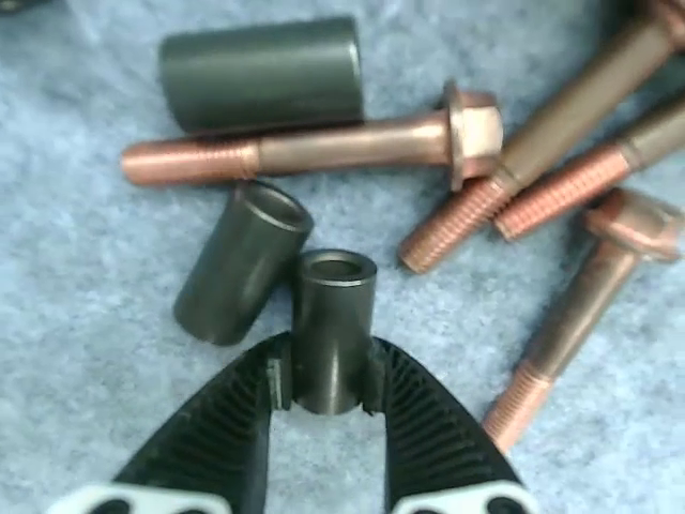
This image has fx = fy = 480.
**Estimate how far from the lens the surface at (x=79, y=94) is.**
0.098 m.

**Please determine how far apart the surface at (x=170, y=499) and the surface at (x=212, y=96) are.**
0.064 m.

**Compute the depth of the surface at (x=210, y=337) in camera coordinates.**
0.107 m.

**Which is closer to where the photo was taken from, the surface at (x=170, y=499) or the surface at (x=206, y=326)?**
The surface at (x=170, y=499).

